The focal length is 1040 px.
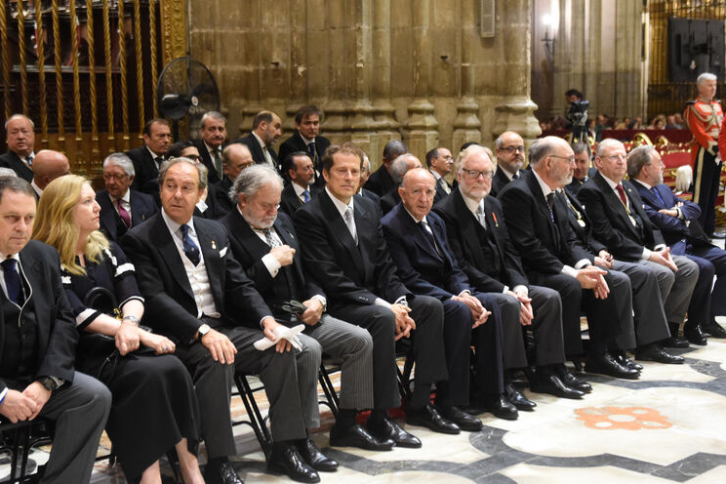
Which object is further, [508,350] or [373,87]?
[373,87]

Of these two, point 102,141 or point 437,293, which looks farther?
point 102,141

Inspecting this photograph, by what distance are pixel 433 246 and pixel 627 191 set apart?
2.02m

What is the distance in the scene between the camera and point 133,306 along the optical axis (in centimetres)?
420

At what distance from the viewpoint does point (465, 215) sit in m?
5.74

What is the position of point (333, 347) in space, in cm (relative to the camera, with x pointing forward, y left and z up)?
(472, 14, -48)

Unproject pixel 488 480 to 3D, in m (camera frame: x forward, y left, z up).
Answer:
(4.26, -0.51, -0.97)

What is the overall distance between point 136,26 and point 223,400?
5.24 meters

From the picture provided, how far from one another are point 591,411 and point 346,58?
4.81 m

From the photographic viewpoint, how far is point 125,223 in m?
5.87

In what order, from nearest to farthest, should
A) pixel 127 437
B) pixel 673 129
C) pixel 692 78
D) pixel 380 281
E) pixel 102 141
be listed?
1. pixel 127 437
2. pixel 380 281
3. pixel 102 141
4. pixel 673 129
5. pixel 692 78

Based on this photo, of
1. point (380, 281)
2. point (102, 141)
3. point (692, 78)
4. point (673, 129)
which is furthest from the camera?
point (692, 78)

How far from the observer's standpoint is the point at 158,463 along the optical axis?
400cm

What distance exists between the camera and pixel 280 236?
5006 mm

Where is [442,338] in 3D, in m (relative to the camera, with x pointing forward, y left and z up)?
(5.10, -0.39, -0.47)

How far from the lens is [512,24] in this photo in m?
9.62

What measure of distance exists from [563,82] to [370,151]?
11614 mm

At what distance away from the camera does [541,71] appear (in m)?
19.9

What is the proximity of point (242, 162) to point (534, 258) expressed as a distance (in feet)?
6.48

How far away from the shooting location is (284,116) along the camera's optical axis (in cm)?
944

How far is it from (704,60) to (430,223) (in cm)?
1834

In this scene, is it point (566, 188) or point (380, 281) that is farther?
point (566, 188)

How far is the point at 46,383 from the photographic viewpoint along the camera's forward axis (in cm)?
364
